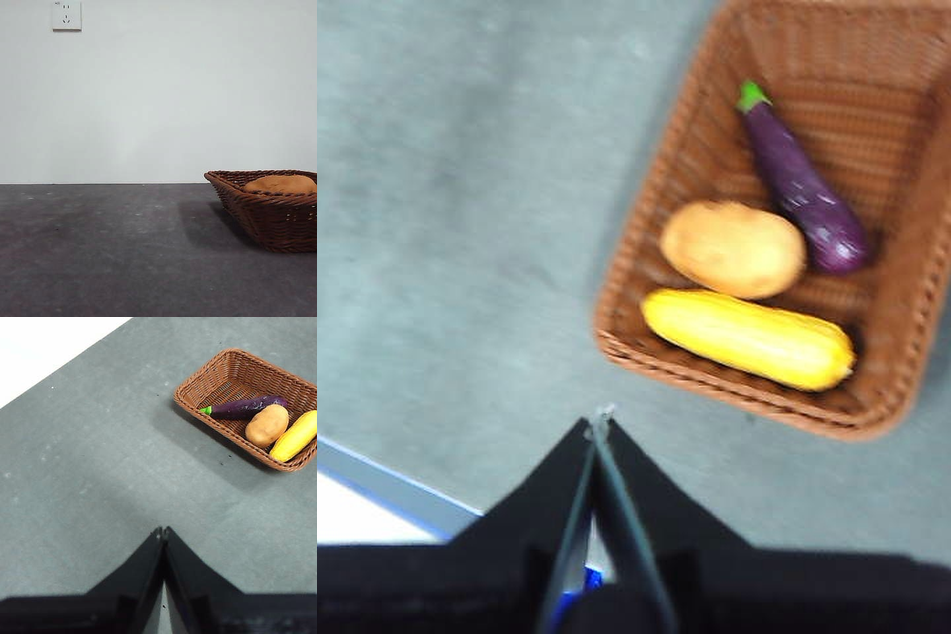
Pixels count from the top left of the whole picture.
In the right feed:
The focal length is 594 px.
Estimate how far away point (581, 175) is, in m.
0.502
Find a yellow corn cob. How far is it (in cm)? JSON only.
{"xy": [748, 340], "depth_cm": 36.4}
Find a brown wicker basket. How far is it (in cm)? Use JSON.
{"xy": [831, 79], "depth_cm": 44.4}
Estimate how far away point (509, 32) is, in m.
0.574
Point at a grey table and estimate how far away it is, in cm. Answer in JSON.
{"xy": [370, 197], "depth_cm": 56.6}
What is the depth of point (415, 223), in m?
0.541
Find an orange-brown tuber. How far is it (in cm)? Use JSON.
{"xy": [732, 248], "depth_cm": 36.6}
